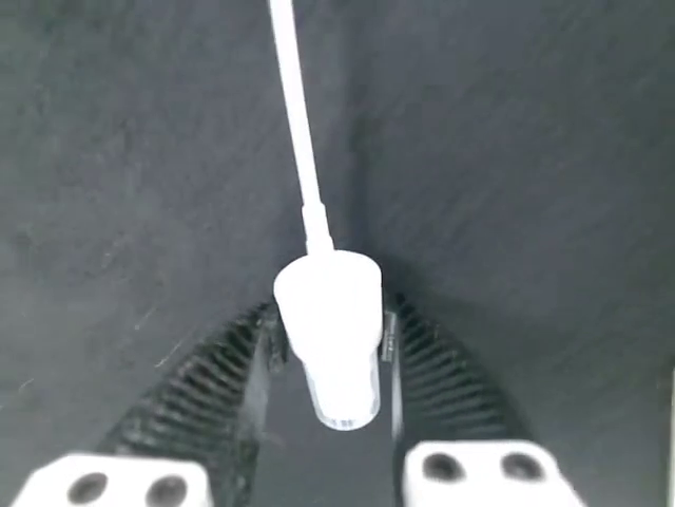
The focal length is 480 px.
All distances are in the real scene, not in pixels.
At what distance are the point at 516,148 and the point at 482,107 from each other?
0.038ft

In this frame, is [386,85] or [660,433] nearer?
[386,85]

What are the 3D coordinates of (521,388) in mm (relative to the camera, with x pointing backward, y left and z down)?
(-130, -51, 38)

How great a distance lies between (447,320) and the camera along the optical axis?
4.76 inches

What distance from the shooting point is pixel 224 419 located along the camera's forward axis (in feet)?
0.29

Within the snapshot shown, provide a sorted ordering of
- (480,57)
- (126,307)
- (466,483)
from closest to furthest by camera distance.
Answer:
1. (466,483)
2. (480,57)
3. (126,307)

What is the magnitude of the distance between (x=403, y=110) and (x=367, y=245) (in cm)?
3.2

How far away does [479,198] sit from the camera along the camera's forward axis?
10.6 centimetres

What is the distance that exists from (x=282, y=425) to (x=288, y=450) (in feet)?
0.03

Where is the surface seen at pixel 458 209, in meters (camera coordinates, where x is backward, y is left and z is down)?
(-0.108, -0.028, -0.008)

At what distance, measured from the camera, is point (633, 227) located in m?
0.11

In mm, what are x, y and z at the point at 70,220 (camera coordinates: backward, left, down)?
(-112, 61, -6)

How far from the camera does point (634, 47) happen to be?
92mm

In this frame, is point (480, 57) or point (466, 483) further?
point (480, 57)

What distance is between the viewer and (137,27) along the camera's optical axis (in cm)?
9.3

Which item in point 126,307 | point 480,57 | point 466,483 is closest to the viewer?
point 466,483

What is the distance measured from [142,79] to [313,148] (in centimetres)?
3.7

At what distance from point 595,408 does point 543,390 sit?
0.053 ft

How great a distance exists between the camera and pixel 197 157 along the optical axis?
0.10 meters

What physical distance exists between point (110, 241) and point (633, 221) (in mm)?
120

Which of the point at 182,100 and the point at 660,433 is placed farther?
the point at 660,433

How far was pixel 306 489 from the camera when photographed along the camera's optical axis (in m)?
0.15

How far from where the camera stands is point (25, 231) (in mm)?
113
